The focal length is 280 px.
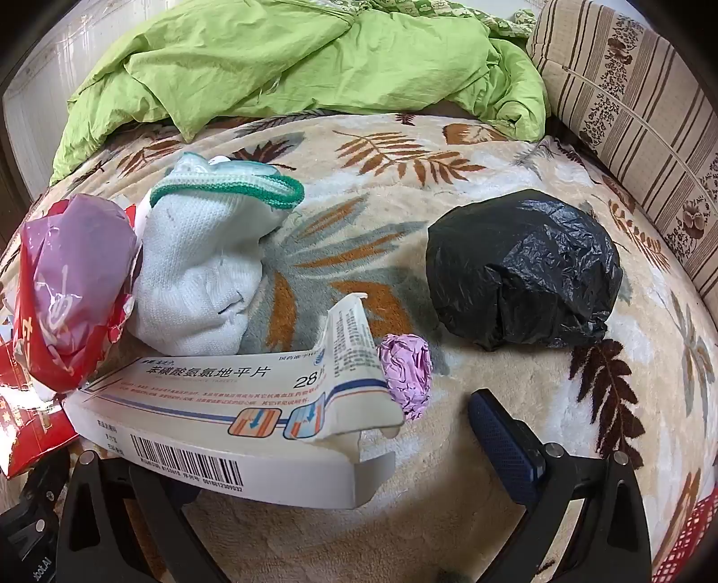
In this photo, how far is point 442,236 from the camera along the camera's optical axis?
11.5 cm

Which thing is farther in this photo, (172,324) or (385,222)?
(385,222)

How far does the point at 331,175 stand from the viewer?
0.212 m

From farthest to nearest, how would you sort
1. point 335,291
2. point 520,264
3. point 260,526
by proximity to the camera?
point 335,291 > point 520,264 > point 260,526

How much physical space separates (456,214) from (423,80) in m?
0.395

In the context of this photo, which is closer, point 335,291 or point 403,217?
point 335,291

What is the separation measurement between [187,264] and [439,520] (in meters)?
0.132

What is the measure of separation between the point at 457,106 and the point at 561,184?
0.968 feet

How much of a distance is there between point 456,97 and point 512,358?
1.722 ft

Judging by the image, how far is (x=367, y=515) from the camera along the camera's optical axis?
0.076 meters

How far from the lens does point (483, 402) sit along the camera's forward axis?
0.091 meters

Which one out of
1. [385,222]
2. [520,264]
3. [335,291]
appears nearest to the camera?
[520,264]

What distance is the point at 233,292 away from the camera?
0.356 feet

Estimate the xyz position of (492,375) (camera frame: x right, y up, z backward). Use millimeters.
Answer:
(62, -30, -110)

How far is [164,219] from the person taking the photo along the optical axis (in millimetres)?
76

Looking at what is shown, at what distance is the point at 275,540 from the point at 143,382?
0.074m

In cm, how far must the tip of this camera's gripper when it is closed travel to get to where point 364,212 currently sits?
11.3

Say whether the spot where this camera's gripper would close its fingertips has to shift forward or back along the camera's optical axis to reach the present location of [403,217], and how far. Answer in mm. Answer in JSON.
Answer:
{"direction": "forward", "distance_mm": 47}

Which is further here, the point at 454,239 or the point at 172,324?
the point at 454,239

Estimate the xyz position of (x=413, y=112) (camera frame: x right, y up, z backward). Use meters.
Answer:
(0.102, 0.337, -0.375)

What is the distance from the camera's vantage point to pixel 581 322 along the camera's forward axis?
0.098 meters

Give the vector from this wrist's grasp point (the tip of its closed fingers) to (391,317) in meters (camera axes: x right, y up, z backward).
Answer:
(0.016, 0.033, 0.000)

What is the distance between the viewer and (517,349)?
0.386 ft

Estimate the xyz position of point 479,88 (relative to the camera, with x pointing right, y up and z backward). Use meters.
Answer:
(0.250, 0.441, -0.372)

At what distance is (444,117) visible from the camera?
0.377 meters

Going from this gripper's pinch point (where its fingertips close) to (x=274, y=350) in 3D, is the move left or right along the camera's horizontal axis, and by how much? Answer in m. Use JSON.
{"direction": "left", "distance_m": 0.036}

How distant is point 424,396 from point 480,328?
0.125 ft
